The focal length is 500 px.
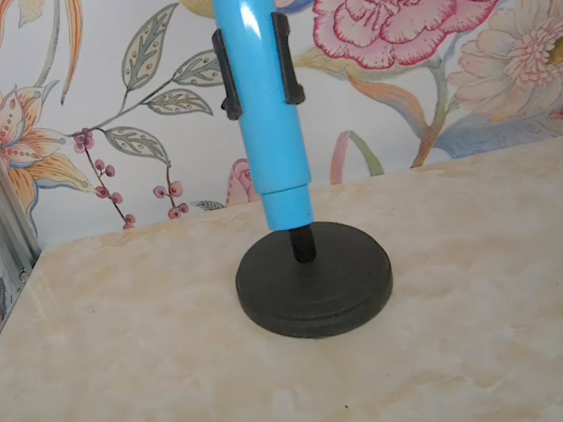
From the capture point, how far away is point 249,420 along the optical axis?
325 millimetres

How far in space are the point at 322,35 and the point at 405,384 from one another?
0.285 m

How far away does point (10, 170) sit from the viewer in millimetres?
507

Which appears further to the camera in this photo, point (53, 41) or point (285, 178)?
point (53, 41)

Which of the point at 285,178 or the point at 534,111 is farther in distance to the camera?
the point at 534,111

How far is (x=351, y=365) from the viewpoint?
0.348 m

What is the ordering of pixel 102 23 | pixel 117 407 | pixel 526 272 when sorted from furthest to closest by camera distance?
pixel 102 23 > pixel 526 272 > pixel 117 407

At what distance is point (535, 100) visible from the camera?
0.531 meters

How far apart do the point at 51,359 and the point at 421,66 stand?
40.5cm

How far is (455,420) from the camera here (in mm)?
313

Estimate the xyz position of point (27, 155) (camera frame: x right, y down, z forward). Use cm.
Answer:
(-27.8, -5.7, 50.0)

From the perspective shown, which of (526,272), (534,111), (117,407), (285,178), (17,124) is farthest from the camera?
(534,111)

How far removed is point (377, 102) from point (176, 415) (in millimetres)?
327

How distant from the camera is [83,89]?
47.4 centimetres

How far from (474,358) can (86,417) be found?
0.247 m

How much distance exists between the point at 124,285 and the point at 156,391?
0.127 meters

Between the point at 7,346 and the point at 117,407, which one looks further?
the point at 7,346

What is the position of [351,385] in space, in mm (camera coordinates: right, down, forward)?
(36, 98, 338)

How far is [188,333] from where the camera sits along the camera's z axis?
0.390m

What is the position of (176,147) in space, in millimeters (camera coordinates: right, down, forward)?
(-112, -63, 517)

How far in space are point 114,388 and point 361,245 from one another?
0.209m

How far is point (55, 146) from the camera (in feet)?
1.637

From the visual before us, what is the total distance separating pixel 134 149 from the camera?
51.2 centimetres
